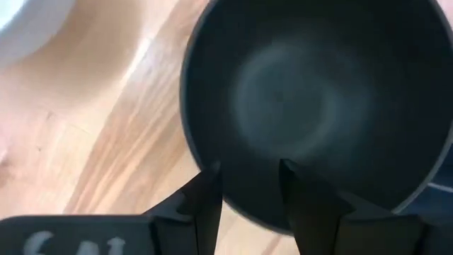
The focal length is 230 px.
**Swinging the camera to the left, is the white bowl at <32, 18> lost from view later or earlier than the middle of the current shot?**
Later.

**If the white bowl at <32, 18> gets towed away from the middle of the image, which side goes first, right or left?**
Left.

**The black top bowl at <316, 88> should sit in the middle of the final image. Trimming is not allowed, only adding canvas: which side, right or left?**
Right.

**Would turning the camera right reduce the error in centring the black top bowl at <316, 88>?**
Yes.

